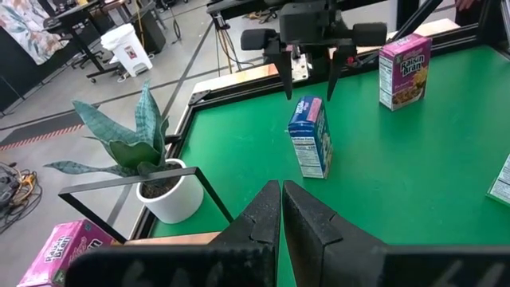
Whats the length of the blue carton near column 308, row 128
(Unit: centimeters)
13.4cm
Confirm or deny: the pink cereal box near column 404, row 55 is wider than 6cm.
yep
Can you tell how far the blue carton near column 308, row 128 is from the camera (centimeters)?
36.8cm
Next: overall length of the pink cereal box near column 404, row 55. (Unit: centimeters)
12.7cm
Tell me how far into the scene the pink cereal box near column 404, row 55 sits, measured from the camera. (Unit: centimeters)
43.4cm
